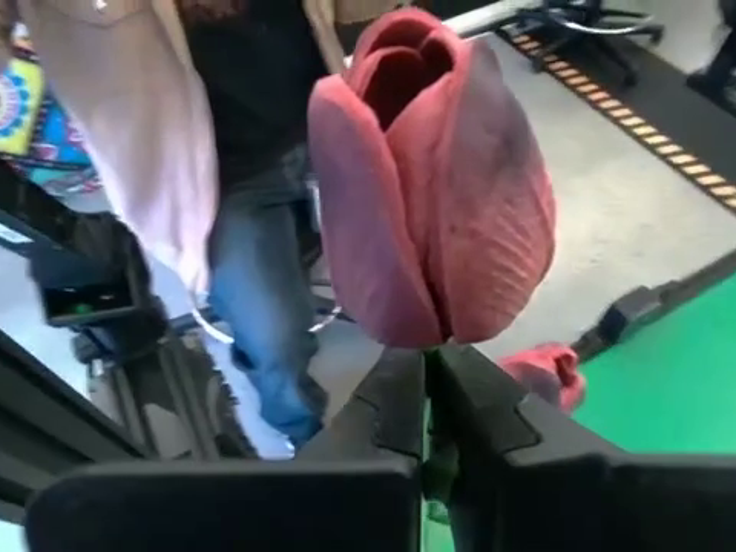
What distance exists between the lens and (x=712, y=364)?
51.3 cm

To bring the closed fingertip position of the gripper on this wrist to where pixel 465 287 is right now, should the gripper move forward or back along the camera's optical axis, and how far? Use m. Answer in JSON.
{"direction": "back", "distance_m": 0.026}

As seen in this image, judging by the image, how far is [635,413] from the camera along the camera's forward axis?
0.485 m

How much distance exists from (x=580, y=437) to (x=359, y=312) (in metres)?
0.041

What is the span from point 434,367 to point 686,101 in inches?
99.98

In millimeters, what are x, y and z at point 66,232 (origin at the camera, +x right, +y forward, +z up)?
(-231, 377, 34)

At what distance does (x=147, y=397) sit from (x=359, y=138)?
47.2cm

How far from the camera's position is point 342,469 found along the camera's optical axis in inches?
1.36

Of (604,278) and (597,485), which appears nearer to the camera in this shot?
(597,485)

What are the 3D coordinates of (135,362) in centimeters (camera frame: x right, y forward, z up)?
(-23.0, 49.0, -8.6)

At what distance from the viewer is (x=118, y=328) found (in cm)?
45.1

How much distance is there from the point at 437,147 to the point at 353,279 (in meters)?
0.027

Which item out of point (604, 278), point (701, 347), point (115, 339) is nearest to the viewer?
point (115, 339)

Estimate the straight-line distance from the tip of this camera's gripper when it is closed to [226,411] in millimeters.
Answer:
430

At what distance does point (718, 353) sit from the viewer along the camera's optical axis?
52.1 cm

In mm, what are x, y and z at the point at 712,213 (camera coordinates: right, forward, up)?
(1219, 1742, 220)

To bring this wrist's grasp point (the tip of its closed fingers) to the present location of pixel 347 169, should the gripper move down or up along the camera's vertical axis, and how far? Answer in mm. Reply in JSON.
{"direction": "up", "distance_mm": 35}

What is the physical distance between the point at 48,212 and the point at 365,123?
368 millimetres

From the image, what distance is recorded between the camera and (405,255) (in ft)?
0.264

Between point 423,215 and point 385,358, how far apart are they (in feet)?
0.093

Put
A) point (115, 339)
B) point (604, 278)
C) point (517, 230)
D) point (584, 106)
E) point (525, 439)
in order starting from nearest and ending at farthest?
point (525, 439) → point (517, 230) → point (115, 339) → point (604, 278) → point (584, 106)

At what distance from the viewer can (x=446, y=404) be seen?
0.081 m

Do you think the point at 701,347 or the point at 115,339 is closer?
the point at 115,339

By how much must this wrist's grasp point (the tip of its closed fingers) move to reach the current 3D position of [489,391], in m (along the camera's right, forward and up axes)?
(0.009, -0.033, 0.000)

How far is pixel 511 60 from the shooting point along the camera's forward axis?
229.4 cm

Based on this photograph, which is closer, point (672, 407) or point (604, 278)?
point (672, 407)

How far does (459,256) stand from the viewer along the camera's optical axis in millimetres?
82
